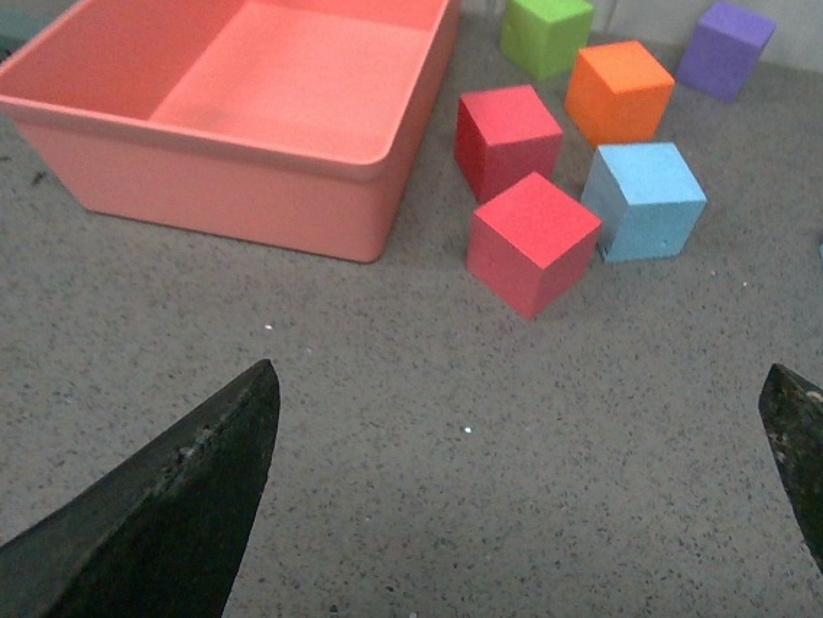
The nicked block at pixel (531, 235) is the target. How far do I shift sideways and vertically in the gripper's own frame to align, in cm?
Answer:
3.2 centimeters to the right and 8.5 centimeters down.
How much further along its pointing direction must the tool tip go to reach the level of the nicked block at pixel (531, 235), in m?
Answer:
0.237 meters.
